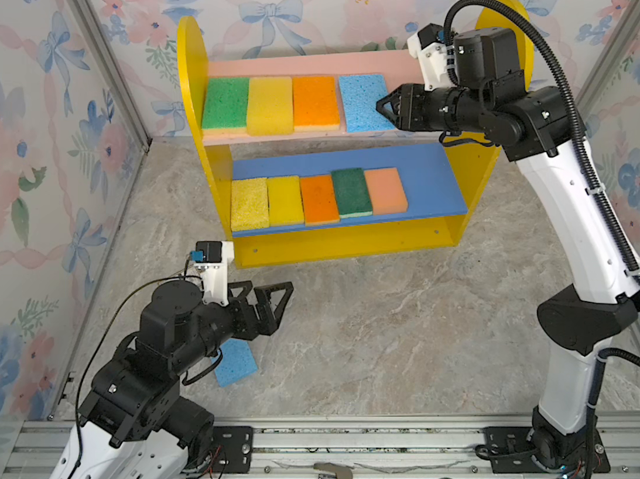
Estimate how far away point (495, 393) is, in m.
0.818
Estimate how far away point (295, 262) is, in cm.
99.3
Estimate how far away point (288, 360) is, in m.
0.855
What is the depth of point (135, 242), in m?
1.030
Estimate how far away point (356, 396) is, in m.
0.815
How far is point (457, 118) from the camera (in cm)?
56.5
